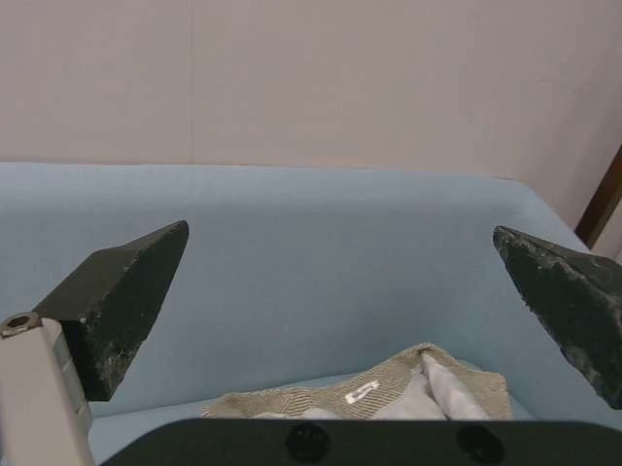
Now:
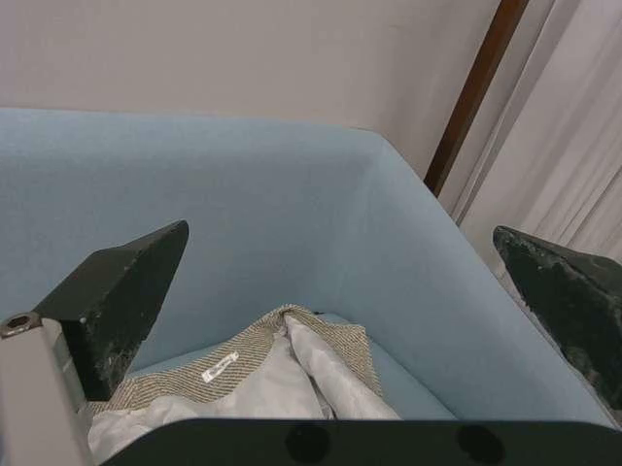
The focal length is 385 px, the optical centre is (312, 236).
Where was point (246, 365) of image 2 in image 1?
[385, 394]
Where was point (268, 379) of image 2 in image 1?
[407, 411]
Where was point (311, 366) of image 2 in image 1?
[449, 406]
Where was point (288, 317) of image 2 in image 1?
[425, 356]
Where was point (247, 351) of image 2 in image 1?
[386, 382]
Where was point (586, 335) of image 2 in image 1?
on the gripper
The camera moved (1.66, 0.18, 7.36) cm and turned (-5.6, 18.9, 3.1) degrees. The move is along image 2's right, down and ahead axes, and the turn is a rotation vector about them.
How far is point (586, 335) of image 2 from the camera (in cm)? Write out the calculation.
Match in image 1: it moves with the camera, so can't triangulate
Estimated depth ~ 8.9 cm
